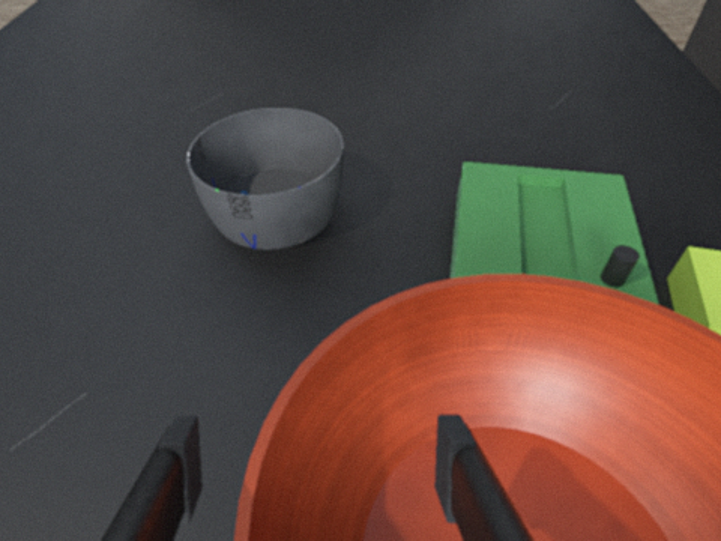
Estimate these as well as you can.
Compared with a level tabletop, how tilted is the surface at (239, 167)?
75°
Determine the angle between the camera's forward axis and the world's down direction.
43°
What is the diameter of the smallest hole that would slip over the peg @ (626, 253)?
1.2 cm
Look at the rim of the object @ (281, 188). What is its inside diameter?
9.6 cm
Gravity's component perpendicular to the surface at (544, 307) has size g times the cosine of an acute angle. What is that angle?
81°
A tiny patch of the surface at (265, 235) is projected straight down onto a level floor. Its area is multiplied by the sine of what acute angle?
12°
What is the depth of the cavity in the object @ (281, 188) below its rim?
4.6 cm
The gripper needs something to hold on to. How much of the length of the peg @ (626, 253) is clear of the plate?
1.8 cm
